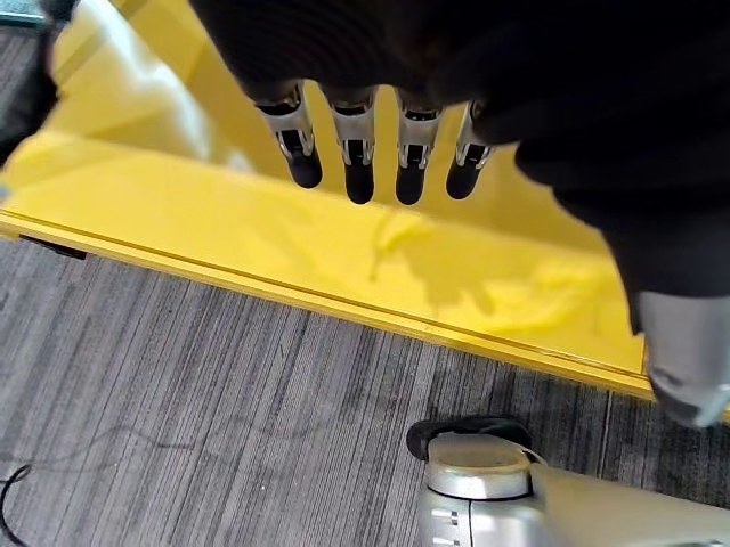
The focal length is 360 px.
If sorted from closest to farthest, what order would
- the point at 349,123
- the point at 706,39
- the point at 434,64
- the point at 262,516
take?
the point at 706,39 → the point at 434,64 → the point at 349,123 → the point at 262,516

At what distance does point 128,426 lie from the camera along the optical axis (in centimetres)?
61.3

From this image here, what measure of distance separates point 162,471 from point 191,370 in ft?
0.57

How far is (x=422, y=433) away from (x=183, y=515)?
431mm

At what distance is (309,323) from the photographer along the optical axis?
628mm

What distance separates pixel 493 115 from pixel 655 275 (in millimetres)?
42

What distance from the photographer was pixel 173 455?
1.965 ft

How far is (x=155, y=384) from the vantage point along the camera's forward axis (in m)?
0.62

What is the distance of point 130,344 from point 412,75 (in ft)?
2.45

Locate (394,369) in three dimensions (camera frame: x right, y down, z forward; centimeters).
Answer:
(3.7, 13.9, 59.9)

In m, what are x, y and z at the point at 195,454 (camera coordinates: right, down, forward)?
(-0.308, 0.286, 0.597)

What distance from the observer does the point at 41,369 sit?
64.7 centimetres

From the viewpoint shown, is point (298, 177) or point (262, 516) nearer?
point (298, 177)

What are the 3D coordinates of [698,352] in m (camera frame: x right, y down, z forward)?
(0.066, 0.013, 0.069)

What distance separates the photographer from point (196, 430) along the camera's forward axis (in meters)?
0.60

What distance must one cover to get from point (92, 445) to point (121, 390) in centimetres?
10.6

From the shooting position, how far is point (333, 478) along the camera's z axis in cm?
56.8

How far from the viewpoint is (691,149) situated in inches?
1.88

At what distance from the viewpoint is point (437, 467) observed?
0.29m

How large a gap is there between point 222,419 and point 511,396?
0.50 meters

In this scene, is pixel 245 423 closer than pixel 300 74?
No

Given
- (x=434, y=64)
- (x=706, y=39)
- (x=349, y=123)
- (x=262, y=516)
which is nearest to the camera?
(x=706, y=39)

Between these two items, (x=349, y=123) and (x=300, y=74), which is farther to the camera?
(x=349, y=123)
